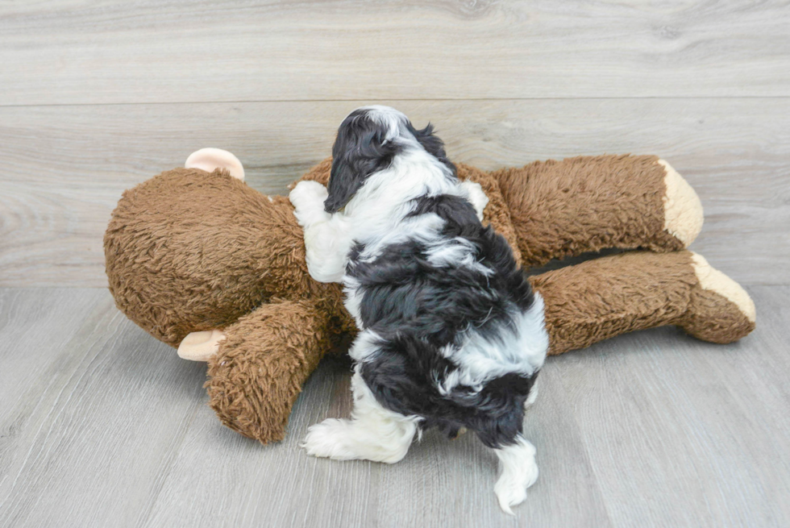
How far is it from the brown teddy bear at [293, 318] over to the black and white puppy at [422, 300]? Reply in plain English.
Measured in 3D, the distance from the brown teddy bear at [293, 318] to the black and white puppy at [422, 300] is 5.5 inches.

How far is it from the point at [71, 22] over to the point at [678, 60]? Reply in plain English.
Measured in 3D, the distance from the point at [71, 22] to the point at [678, 60] is 24.4 inches.

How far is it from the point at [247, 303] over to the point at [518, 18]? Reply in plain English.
Measured in 3D, the distance from the point at [247, 303] to the point at [518, 18] is 15.2 inches.

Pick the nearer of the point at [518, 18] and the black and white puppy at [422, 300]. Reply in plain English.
Comparing how far the point at [518, 18] and the black and white puppy at [422, 300] are from the camera, the nearer is the black and white puppy at [422, 300].

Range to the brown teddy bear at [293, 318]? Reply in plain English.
From where the picture was taken, the brown teddy bear at [293, 318] is about 27.3 inches away.

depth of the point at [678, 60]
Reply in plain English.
Looking through the camera, the point at [678, 60] is about 31.1 inches away.

